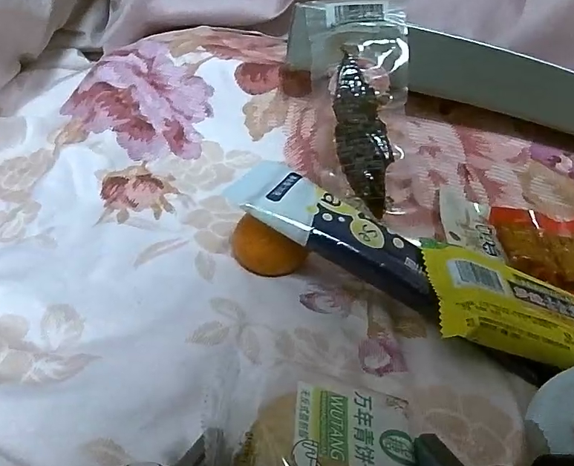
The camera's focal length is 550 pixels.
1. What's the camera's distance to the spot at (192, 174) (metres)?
Roughly 0.310 metres.
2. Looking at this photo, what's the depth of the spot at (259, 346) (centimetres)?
Roughly 19.5 centimetres.
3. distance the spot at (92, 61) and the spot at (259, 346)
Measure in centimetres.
Roughly 34.0 centimetres.
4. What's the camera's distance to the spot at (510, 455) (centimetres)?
Roughly 16.6 centimetres.
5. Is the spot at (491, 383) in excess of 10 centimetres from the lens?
Yes.
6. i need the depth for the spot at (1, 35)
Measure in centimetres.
Roughly 31.3 centimetres.
